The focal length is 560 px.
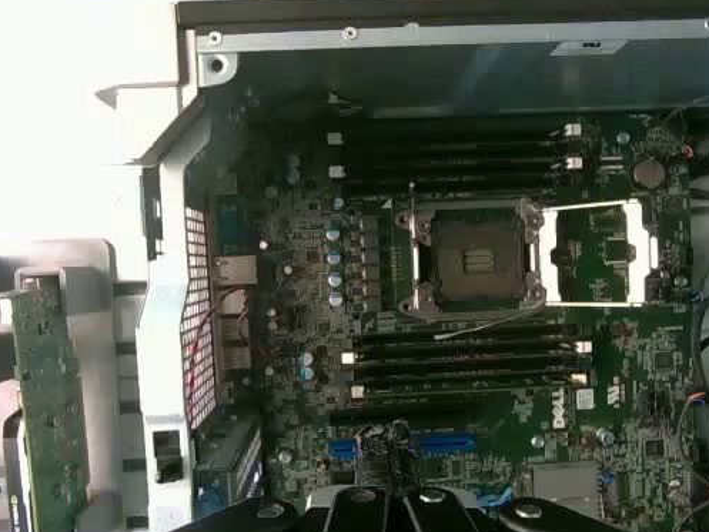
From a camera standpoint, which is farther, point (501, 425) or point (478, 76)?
point (501, 425)

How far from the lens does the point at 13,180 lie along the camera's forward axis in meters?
0.38

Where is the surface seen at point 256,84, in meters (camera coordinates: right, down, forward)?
(-0.048, -0.088, 0.277)

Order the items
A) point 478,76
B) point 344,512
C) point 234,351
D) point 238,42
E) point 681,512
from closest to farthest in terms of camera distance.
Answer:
point 344,512 < point 238,42 < point 478,76 < point 234,351 < point 681,512

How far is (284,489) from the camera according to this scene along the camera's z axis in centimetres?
36.0

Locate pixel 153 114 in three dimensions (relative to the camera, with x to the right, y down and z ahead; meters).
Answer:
(-0.075, -0.056, 0.211)

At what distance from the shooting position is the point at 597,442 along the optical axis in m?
0.36

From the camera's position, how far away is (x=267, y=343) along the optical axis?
0.35 meters

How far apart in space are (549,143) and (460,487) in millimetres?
229

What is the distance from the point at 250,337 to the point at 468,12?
22.6 centimetres

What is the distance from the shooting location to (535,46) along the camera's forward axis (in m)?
0.25

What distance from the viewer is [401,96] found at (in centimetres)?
32.0

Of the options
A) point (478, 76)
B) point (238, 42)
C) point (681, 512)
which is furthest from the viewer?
point (681, 512)

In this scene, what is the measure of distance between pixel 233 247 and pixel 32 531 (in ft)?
0.62

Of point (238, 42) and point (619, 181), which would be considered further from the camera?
point (619, 181)

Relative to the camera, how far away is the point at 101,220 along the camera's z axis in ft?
1.23

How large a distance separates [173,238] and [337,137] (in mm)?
151

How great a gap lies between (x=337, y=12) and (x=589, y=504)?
1.087ft

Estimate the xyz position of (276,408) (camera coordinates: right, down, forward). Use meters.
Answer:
(-0.051, 0.092, 0.360)

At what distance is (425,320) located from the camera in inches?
14.13

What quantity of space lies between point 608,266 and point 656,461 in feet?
0.44

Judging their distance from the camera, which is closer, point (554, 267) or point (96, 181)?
point (554, 267)

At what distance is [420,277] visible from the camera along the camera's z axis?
14.03 inches
